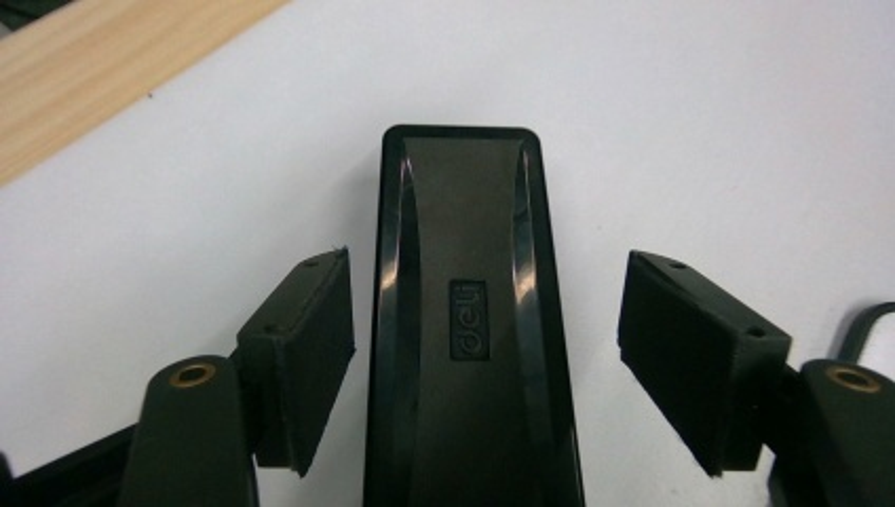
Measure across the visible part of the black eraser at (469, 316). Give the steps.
Real span ≈ 4.2 cm
Edge pixels: (374, 316), (560, 316)
Span in pixels = 560 − 374 = 186 px
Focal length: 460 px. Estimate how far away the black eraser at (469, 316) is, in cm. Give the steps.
Distance from the camera = focal length × real span ÷ span in pixels = 460 × 4.2 ÷ 186 = 10.4 cm
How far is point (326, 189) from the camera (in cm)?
16.7
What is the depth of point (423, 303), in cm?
10.4
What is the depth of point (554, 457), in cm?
9.3
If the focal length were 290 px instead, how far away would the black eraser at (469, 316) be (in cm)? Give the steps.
Distance from the camera = focal length × real span ÷ span in pixels = 290 × 4.2 ÷ 186 = 6.5 cm
